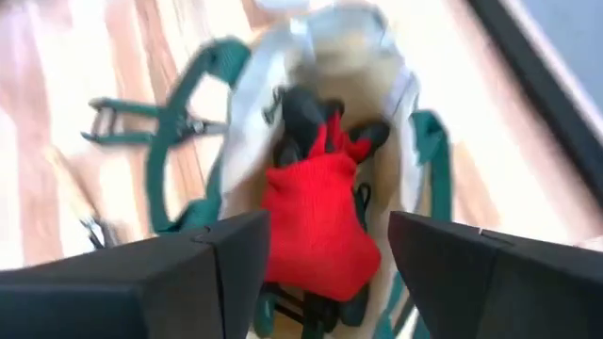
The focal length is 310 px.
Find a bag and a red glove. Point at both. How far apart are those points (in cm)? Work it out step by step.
Bag: pixel (330, 52), depth ≈ 20.5 cm
Red glove: pixel (325, 255), depth ≈ 16.2 cm
Offset in the image plane ≈ 12.5 cm
Depth offset = 20.5 - 16.2 = 4.3 cm
Straight-line distance = √(offset in the image plane² + depth offset²) = √(12.5² + 4.3²) = 13.2 cm
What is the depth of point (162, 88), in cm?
35.2
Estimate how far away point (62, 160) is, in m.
0.33
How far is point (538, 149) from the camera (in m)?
0.28
